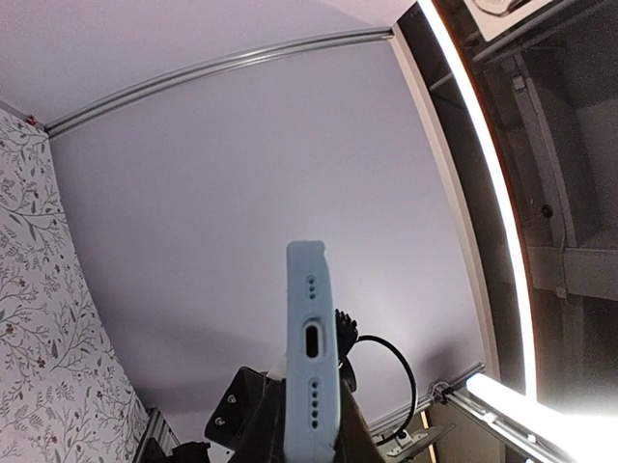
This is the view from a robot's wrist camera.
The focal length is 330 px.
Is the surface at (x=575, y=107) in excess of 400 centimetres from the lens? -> No.
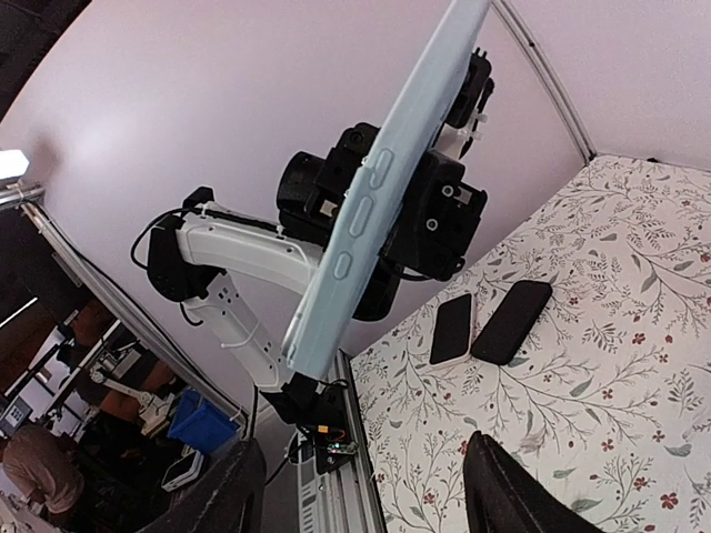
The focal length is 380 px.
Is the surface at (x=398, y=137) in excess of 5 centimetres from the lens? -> Yes.
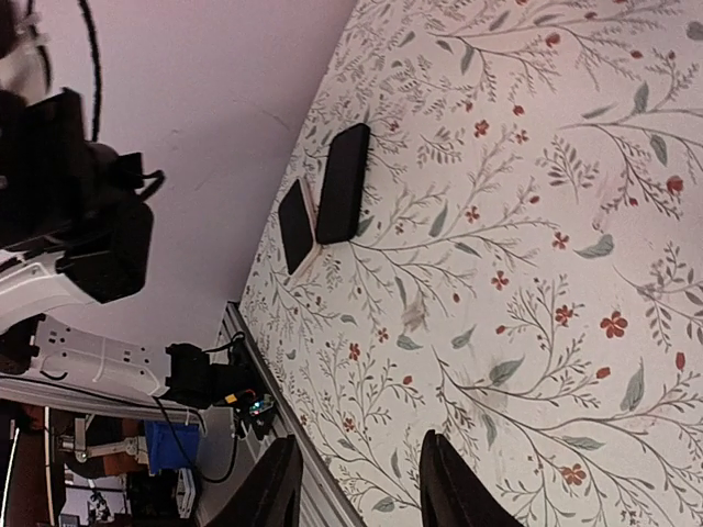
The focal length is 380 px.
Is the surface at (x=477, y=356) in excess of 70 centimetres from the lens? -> No.
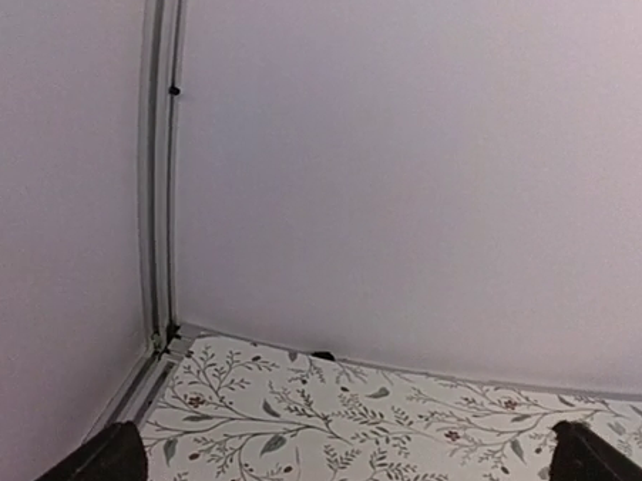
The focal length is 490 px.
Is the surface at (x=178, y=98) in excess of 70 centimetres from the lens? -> No.
